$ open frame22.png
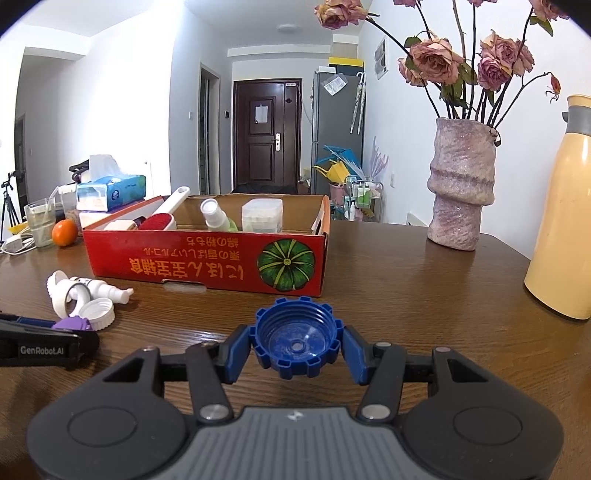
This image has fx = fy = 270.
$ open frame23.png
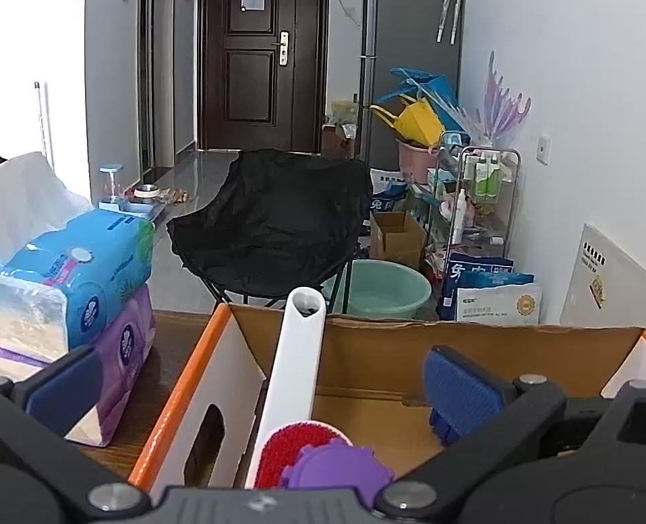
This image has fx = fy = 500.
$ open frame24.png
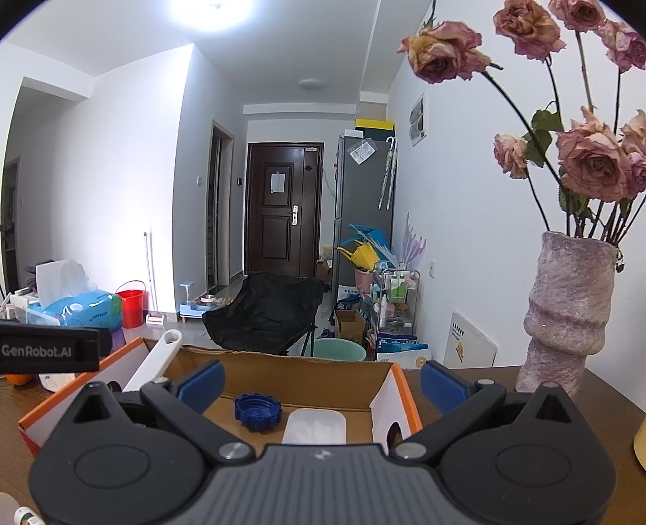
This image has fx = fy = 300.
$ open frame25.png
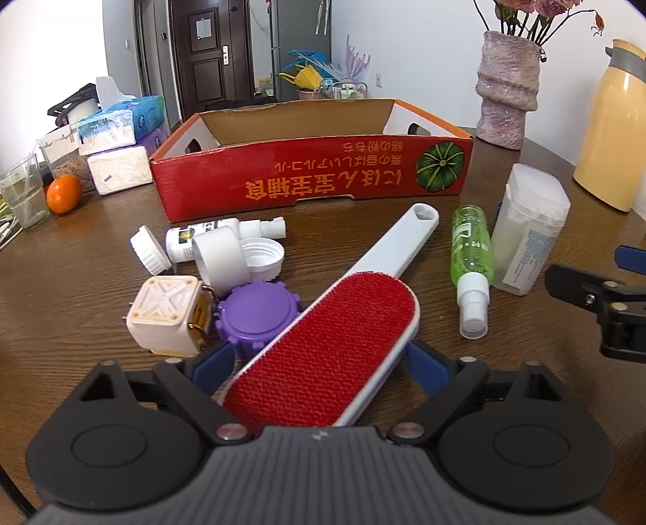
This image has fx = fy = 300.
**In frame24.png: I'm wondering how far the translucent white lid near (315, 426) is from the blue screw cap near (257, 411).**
13.1 cm

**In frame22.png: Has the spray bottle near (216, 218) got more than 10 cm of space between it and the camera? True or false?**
true

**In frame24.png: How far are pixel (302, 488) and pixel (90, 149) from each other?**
351.7 cm

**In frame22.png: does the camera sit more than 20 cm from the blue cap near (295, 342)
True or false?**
false

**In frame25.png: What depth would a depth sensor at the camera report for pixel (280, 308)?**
17.2 cm

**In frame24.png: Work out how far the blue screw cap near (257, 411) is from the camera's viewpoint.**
30.5 cm

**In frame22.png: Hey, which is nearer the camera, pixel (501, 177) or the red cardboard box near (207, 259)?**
the red cardboard box near (207, 259)

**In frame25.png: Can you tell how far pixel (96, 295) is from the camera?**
20.4 cm

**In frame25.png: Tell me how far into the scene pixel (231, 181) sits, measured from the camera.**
26.2 cm

